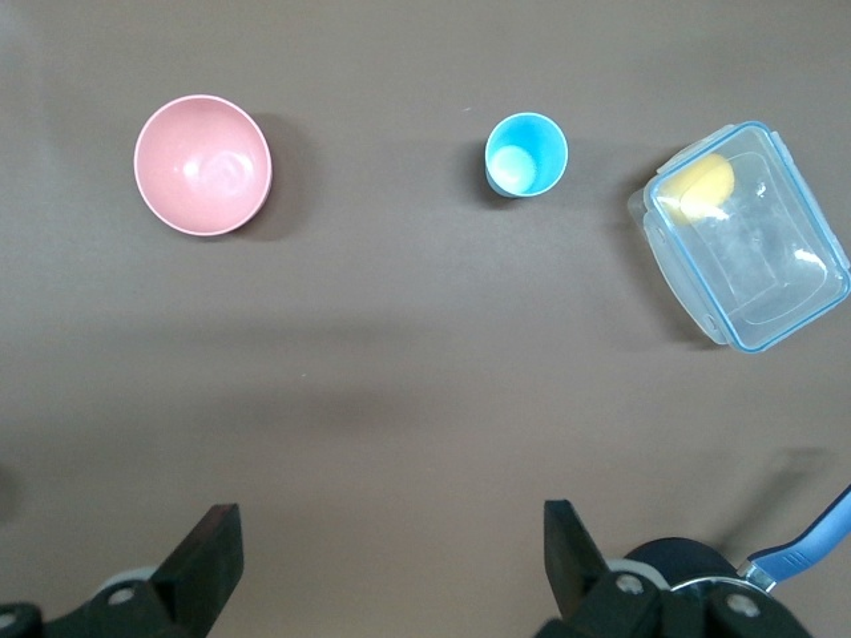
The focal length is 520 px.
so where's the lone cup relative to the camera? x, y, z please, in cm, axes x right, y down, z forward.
10.5, -17.9, 54.8
